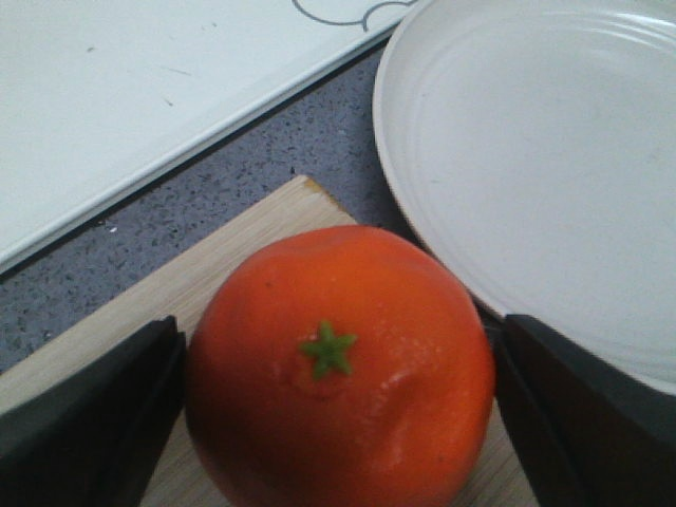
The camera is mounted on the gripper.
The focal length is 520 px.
> Which sits further from the lens, the point at (283, 145) or the point at (247, 22)?
The point at (247, 22).
> Depth reading at the point at (638, 281)?
Around 186 millimetres.
> Is the point at (135, 321) further away from the camera than the point at (305, 390)?
Yes.
> If you measured straight from the point at (630, 306) to the point at (247, 22) with a ruler, what would you get?
Around 198 millimetres.
> farther from camera: the point at (220, 75) or the point at (630, 306)?
The point at (220, 75).
> Find the real distance, not the image one, between the point at (283, 145) and the point at (305, 390).
Around 138 millimetres.
